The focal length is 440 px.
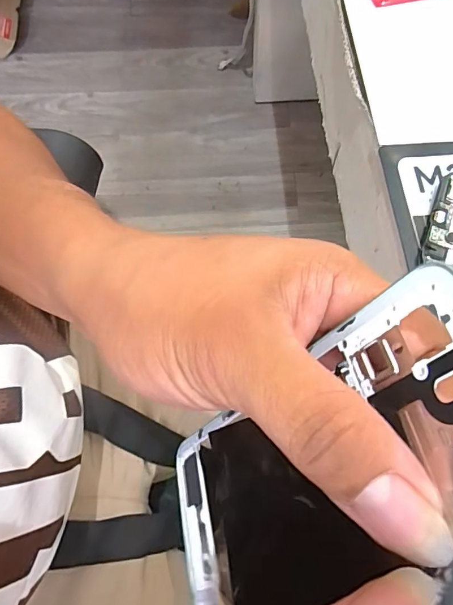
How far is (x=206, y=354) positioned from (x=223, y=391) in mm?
11

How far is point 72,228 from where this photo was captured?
0.178 m

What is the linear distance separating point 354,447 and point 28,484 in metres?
0.230

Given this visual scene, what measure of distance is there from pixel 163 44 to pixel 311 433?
1457mm

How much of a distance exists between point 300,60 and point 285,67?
0.049 m

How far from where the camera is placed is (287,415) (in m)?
0.110

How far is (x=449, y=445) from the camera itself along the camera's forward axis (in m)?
0.106

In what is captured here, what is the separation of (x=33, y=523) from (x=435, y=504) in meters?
0.243

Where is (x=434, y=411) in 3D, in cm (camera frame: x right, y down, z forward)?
(5.2, 2.6, 11.0)

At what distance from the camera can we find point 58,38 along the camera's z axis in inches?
51.40

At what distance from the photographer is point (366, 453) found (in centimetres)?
10.5

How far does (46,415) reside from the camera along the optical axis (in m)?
0.296

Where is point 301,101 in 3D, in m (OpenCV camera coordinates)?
(0.220, -0.588, 1.182)

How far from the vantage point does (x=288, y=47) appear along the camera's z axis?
3.458 feet

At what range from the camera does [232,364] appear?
117 millimetres

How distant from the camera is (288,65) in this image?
110.8 centimetres

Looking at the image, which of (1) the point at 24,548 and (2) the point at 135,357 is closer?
(2) the point at 135,357

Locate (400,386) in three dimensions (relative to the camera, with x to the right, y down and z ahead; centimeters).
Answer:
(4.8, 2.2, 11.9)

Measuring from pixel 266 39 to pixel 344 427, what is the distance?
1.191 meters
